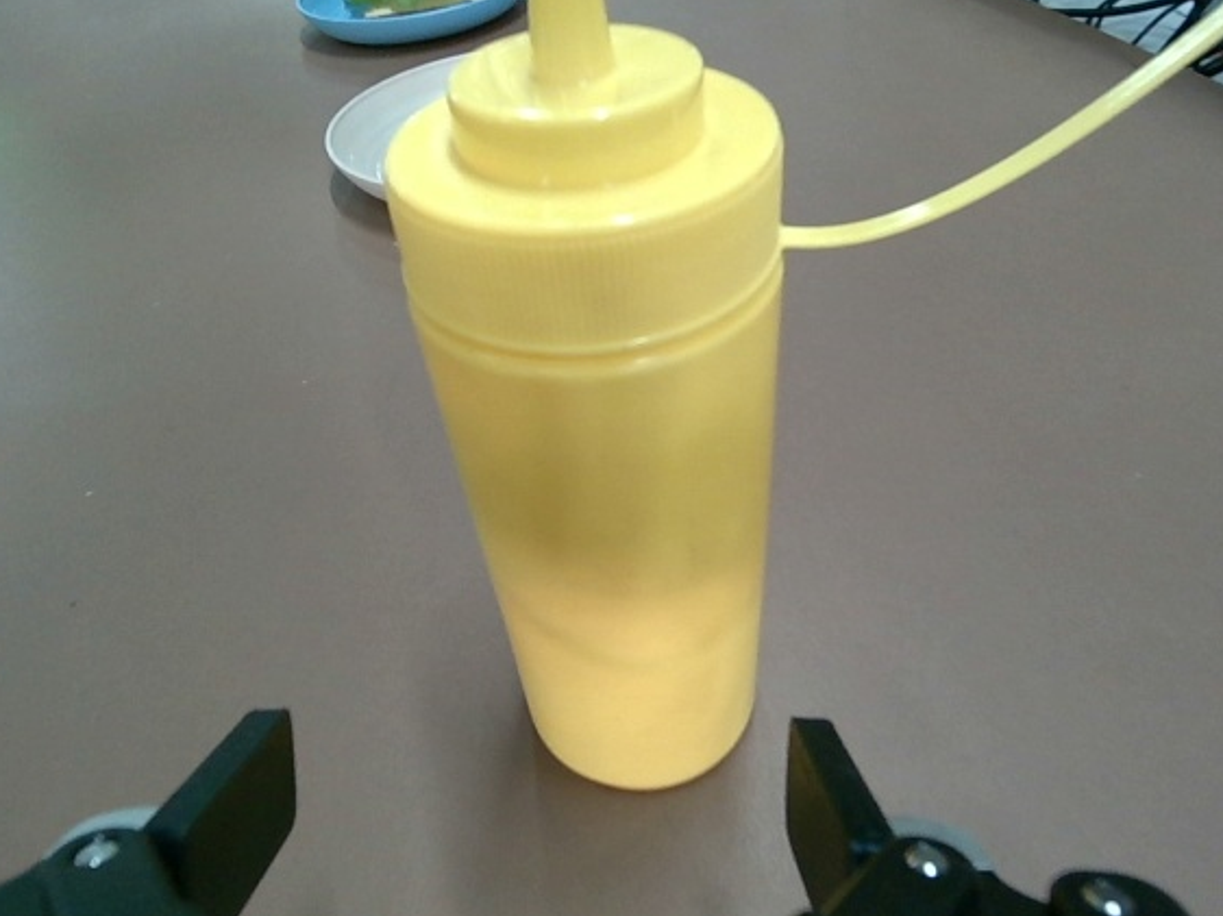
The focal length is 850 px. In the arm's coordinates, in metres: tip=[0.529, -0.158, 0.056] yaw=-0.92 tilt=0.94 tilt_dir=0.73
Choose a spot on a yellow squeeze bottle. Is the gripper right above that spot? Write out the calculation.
Yellow squeeze bottle: pixel (595, 405)
Spot straight below the gripper: (585, 853)
Error right in the picture ~ 0.017 m
Error up in the picture ~ 0.013 m
Picture right, in the arm's axes = (cos(yaw), sin(yaw)) = (cos(-0.92), sin(-0.92)) = (0.606, -0.796)
Picture up, in the arm's axes = (-sin(yaw), cos(yaw)) = (0.796, 0.606)
Move = error right * picture right + error up * picture up = 0.017 * (0.606, -0.796) + 0.013 * (0.796, 0.606) = (0.021, -0.006) m
New position = tip + move = (0.529, -0.158) + (0.021, -0.006) = (0.550, -0.164) m
Distance to move = sqrt(0.021**2 + (-0.006)**2) = 0.022 m
Lined up (within 0.02 m)? 0.022 >= 0.02, so no
